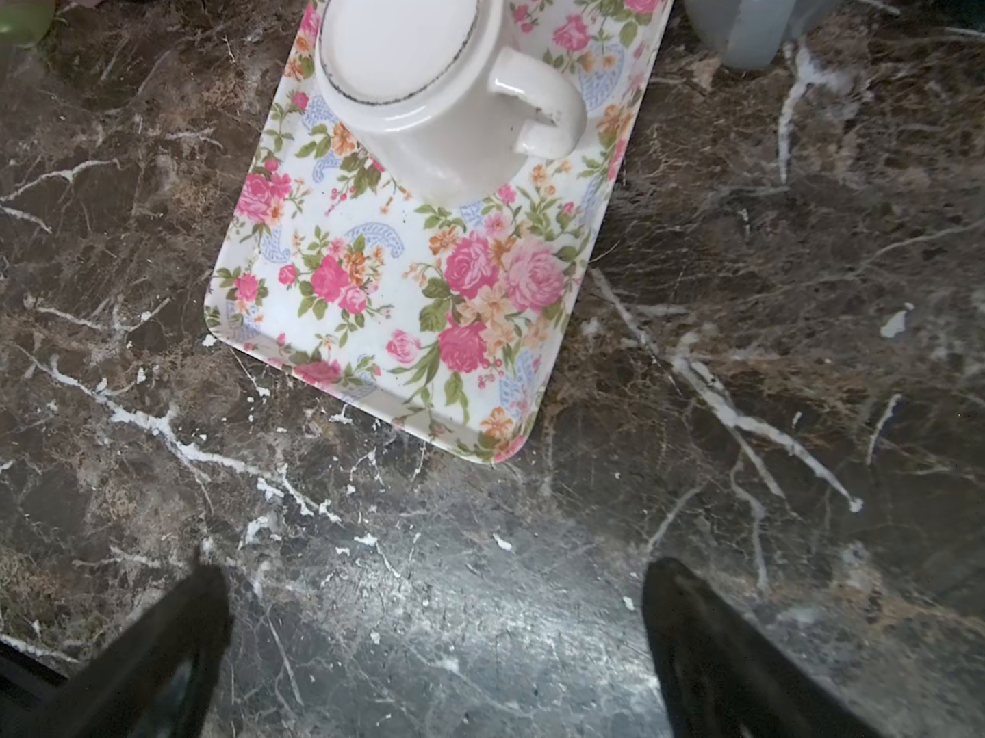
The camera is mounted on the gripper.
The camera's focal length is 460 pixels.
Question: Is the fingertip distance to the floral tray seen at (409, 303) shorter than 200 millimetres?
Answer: yes

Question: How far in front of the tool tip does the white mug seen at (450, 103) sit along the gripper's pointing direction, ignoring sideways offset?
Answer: roughly 12.5 centimetres

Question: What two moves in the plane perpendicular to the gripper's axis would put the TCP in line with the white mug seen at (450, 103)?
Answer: 0.6 centimetres right / 7.9 centimetres up

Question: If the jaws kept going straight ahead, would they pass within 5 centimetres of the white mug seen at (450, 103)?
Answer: no

